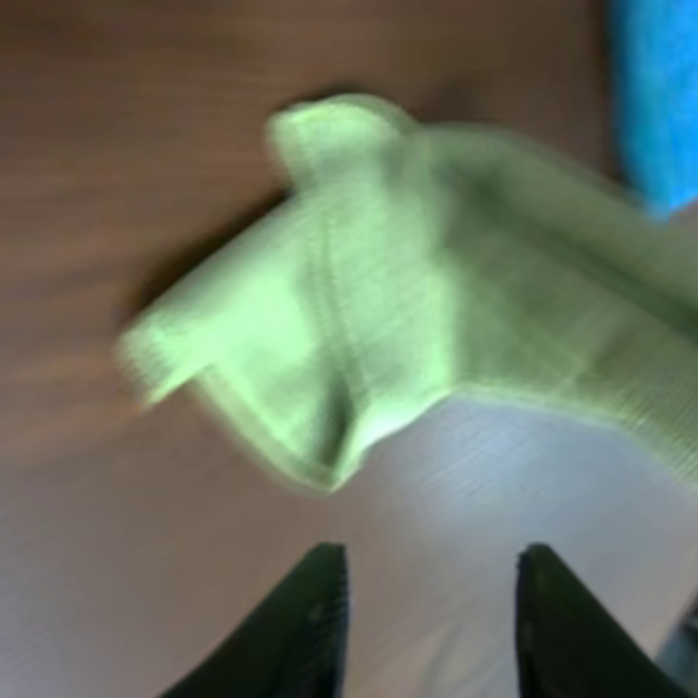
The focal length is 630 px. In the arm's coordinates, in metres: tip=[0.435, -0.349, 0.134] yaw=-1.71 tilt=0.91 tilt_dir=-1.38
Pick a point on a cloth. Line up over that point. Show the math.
Cloth: pixel (479, 291)
Spot straight below the gripper: (49, 403)
Offset right in the picture ~ 0.143 m
Offset up in the picture ~ 0.025 m
Picture right, in the arm's axes = (cos(yaw), sin(yaw)) = (cos(-1.71), sin(-1.71)) = (-0.139, -0.990)
Picture up, in the arm's axes = (-sin(yaw), cos(yaw)) = (0.990, -0.139)
Move = offset right * picture right + offset up * picture up = 0.143 * (-0.139, -0.990) + 0.025 * (0.990, -0.139) = (0.005, -0.145) m
Target = tip + move = (0.435, -0.349) + (0.005, -0.145) = (0.440, -0.494) m
Distance to move = sqrt(0.005**2 + (-0.145)**2) = 0.145 m
Lined up already (within 0.02 m)? 0.145 >= 0.02, so no
